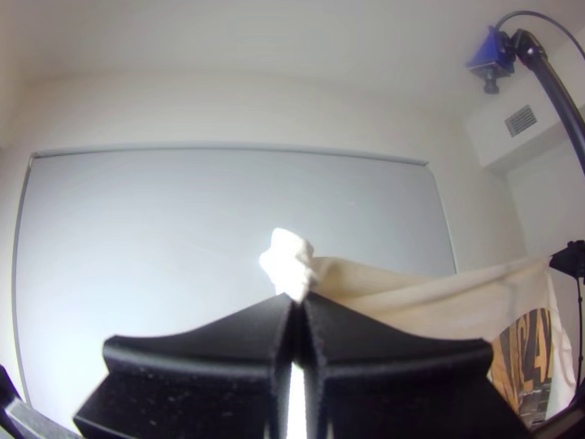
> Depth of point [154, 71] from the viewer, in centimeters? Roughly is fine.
Depth: 97 centimeters.
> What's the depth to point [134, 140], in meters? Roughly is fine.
Roughly 0.88 meters from the viewpoint.
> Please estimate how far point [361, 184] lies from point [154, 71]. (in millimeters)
995 millimeters or so.
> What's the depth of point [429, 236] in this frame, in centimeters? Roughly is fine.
108 centimeters.
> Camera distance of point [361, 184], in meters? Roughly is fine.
The depth is 1.07 meters.
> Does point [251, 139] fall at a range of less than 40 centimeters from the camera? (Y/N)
N
